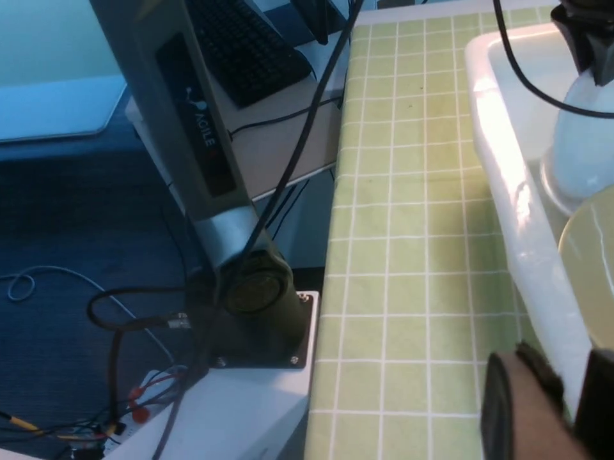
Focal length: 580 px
Which lies at a shorter distance from the camera: the surface at (x=157, y=96) or the surface at (x=37, y=178)? the surface at (x=157, y=96)
Checking: how far is the surface at (x=510, y=291) from my camera right now? A rough figure will do. 0.5 m
Report the depth value at the surface at (x=11, y=239). A rough figure will do. 1.7 m
The surface at (x=430, y=319) — depth? A rough figure will do. 0.5 m
depth of the surface at (x=29, y=276)
A rough figure will do. 1.6 m
Where along the depth axis is the surface at (x=23, y=245), counting from the camera? A rough figure will do. 1.7 m
